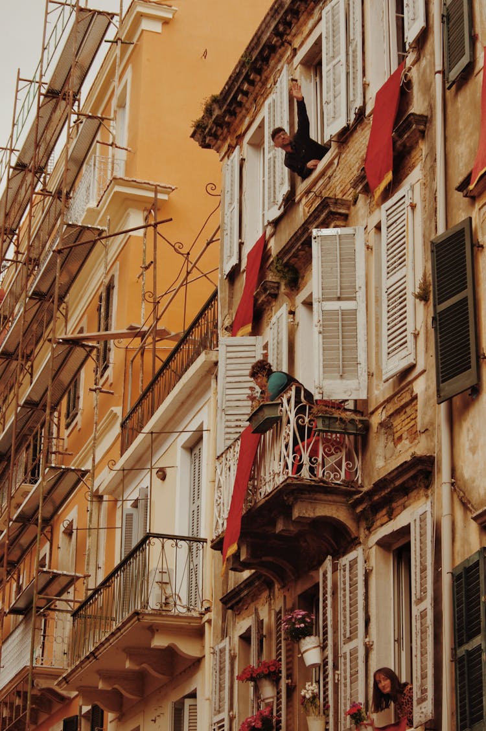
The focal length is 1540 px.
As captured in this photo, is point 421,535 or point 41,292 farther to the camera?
point 41,292

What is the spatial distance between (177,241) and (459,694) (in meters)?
16.9

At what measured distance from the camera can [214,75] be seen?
3016cm

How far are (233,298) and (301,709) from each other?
6630 mm

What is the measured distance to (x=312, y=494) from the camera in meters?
15.1

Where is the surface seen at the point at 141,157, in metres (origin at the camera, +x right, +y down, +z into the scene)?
(-1.90, -3.90, 28.89)

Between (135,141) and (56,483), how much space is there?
261 inches

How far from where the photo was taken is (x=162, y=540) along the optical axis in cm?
2069

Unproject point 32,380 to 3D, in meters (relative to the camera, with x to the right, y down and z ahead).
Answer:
(-4.40, 0.31, 32.25)

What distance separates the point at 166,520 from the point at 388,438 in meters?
8.16

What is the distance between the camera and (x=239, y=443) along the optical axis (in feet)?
56.6

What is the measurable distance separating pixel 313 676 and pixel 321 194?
18.2 feet

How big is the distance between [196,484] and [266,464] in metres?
5.50

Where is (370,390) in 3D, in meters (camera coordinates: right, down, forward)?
(1.28, 0.25, 15.38)

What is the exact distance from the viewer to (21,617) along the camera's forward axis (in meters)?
32.7

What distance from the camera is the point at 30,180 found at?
35.2 metres

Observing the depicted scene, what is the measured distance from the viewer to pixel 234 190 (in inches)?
838

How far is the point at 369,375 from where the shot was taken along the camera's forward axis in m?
15.5

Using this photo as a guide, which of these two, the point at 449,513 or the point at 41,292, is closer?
the point at 449,513

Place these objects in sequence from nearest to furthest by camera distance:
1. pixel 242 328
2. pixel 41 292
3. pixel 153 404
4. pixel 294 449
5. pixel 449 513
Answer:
pixel 449 513
pixel 294 449
pixel 242 328
pixel 153 404
pixel 41 292

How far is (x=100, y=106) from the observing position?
31.6 metres

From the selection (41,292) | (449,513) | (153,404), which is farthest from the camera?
(41,292)
